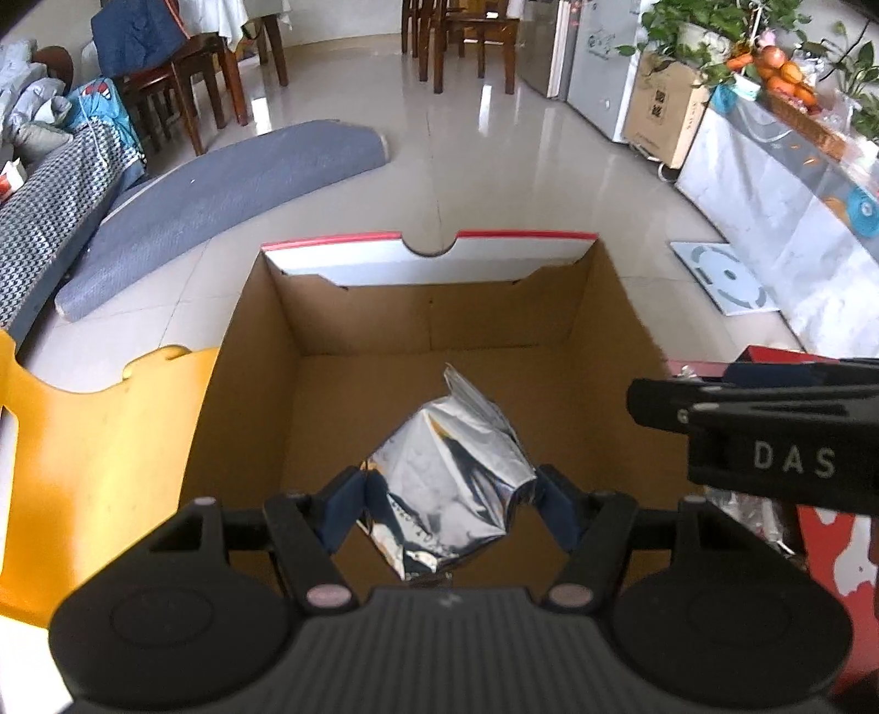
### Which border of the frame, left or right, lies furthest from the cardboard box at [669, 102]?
left

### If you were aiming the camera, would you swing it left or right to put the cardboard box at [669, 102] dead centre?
right

